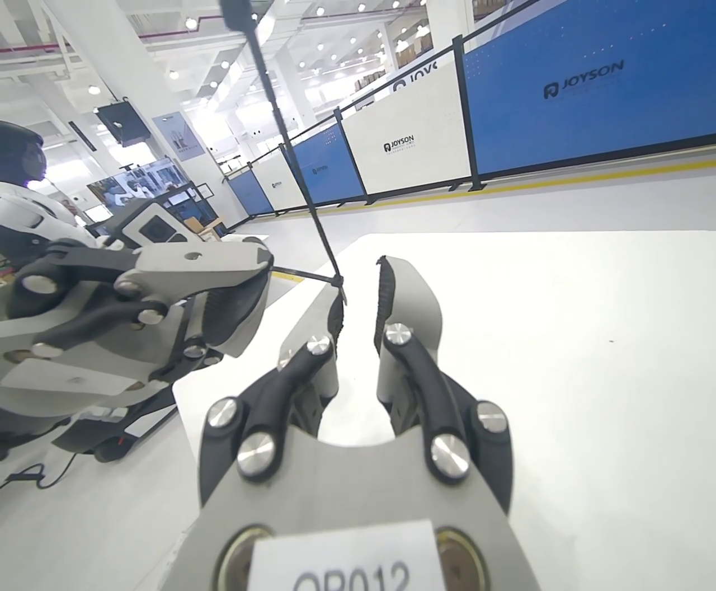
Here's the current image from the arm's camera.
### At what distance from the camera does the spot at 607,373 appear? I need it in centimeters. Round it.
23 cm.

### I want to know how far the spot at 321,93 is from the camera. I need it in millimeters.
5257 mm.

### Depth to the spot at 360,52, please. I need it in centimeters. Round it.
510 cm.

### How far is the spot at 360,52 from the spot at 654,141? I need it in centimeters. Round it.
548 cm.

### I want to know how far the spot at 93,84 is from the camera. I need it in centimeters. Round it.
384 cm.

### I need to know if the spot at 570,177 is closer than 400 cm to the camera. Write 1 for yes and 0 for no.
1

